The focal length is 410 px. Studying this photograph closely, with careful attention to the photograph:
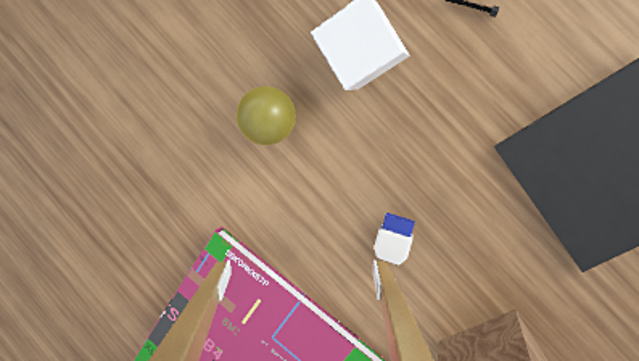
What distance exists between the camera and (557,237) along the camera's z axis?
0.25 meters

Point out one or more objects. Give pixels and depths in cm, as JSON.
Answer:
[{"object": "bolt", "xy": [474, 5], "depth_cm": 23.4}, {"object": "book", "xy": [264, 358], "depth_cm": 33.0}, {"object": "block", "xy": [359, 42], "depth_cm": 22.5}, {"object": "tile", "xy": [618, 166], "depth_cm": 23.0}, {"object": "plug", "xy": [395, 239], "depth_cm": 27.6}, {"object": "ball", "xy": [266, 115], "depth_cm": 25.4}]

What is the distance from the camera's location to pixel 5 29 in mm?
349

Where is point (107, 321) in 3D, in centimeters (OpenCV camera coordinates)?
(-19.3, 12.7, 38.8)

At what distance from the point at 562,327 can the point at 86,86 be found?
0.40 meters

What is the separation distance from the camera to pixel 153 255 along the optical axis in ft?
1.17

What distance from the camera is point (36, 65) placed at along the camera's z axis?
1.139ft

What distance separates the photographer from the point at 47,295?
404mm

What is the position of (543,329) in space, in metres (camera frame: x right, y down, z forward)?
(0.147, 0.096, 0.272)

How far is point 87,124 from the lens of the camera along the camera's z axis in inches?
13.59

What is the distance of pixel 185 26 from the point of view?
11.73 inches

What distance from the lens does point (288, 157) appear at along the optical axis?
0.976 ft
